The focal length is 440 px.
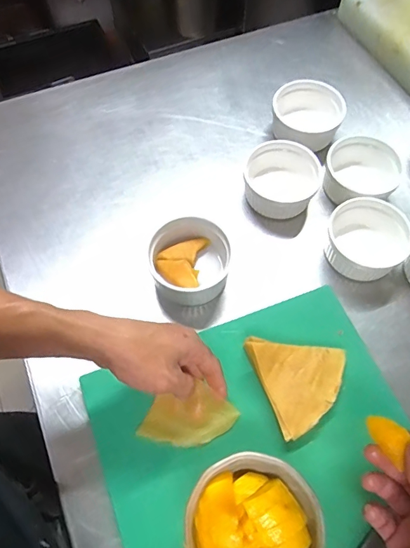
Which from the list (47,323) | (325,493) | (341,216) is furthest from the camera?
(341,216)

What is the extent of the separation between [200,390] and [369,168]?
38.7cm

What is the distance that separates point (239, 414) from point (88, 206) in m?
0.339

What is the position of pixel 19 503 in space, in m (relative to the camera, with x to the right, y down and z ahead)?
(-0.145, 0.179, 0.342)

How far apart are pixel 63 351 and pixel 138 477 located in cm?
16.2

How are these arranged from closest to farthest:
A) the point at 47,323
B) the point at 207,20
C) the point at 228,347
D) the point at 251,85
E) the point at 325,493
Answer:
1. the point at 47,323
2. the point at 325,493
3. the point at 228,347
4. the point at 251,85
5. the point at 207,20

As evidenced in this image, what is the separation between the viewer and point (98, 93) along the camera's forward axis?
0.698 m

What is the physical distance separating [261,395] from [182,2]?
1330 mm

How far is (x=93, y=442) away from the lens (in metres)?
0.460

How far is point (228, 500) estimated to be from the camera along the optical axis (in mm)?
366

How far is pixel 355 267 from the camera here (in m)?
0.538

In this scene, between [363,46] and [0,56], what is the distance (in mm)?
1324

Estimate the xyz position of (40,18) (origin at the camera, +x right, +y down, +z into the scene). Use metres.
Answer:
(-0.558, -0.869, 1.490)

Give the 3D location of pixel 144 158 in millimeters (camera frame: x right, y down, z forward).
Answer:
(-89, -169, 642)

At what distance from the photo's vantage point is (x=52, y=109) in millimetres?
683

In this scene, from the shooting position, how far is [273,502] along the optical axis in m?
0.364

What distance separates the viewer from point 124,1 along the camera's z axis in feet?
5.167

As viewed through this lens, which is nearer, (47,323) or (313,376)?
(47,323)

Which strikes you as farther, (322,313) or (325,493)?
(322,313)

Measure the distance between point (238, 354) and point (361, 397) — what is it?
0.136 meters

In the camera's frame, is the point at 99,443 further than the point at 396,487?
Yes

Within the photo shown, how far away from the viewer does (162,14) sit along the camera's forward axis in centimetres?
152.5

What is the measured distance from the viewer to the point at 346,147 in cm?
60.1
